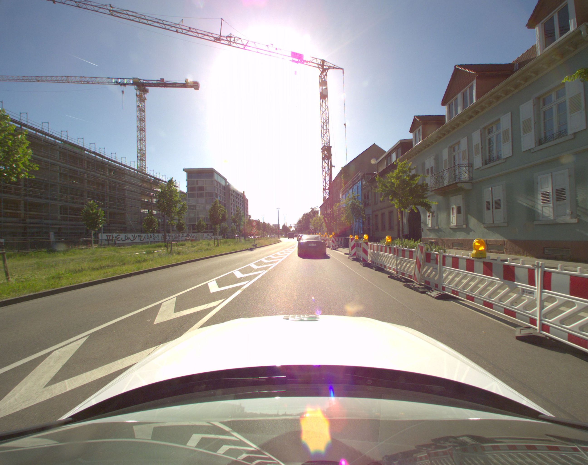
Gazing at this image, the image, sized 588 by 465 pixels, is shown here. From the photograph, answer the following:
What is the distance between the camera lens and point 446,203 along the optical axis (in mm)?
15913

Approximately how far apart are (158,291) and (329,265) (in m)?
6.92

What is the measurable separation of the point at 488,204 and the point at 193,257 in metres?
17.3

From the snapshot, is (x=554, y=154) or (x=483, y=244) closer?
(x=554, y=154)

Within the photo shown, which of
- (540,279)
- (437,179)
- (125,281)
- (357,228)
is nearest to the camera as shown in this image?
(540,279)

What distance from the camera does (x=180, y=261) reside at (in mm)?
11560

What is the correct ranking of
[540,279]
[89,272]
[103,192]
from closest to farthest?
[540,279] < [89,272] < [103,192]

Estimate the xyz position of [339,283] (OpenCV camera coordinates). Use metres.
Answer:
(1.25, 1.55, 6.63)

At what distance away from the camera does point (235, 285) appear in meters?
6.63

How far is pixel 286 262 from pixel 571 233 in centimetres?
1198

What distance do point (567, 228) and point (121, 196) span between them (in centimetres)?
7209

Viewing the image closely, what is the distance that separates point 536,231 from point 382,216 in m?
17.9

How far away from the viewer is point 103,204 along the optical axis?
5233cm

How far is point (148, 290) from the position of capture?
6.10m

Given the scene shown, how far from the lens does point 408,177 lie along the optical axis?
14.6 metres

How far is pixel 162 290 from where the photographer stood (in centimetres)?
602

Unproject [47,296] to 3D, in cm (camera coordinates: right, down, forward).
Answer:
(-632, 163, 554)

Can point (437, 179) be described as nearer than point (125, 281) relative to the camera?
No

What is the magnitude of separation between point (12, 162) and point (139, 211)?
67.5 metres

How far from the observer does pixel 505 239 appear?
37.8 ft

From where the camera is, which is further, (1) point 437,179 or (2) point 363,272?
(1) point 437,179

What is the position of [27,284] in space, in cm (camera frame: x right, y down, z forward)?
(-728, 142, 592)

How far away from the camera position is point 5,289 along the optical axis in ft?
18.9
